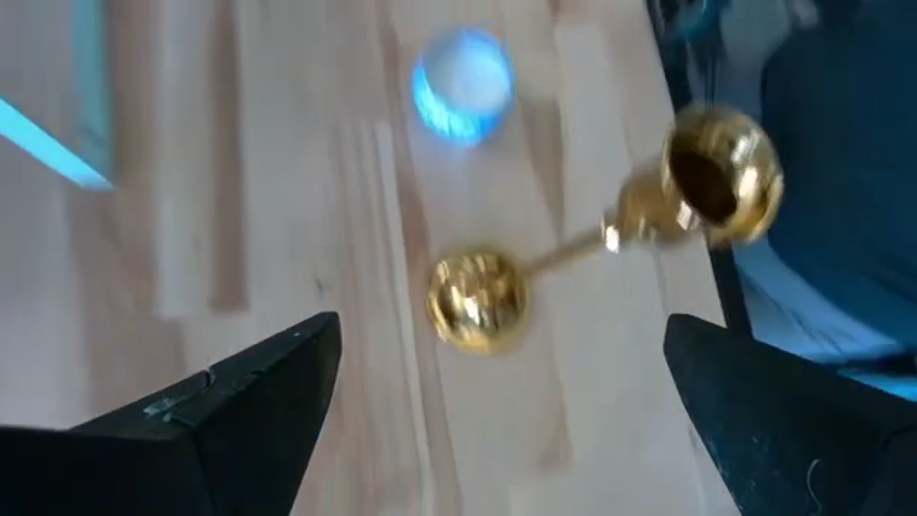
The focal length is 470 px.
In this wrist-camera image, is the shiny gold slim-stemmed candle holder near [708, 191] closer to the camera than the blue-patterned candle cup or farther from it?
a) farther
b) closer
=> b
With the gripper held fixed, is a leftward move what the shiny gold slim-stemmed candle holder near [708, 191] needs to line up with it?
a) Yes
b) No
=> a
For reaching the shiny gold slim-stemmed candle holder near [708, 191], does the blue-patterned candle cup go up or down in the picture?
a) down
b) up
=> a
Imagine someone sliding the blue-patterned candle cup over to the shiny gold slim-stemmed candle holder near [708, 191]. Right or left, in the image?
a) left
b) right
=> b
